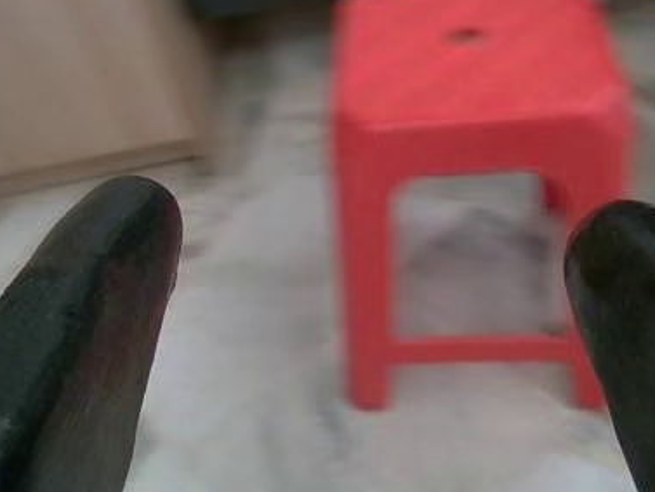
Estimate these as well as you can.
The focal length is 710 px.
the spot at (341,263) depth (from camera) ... 78 centimeters.
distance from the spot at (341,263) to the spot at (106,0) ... 57 centimeters.
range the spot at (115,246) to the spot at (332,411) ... 89 centimeters.
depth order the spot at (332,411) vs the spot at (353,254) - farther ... The spot at (332,411).
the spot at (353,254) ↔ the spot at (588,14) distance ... 34 centimeters.
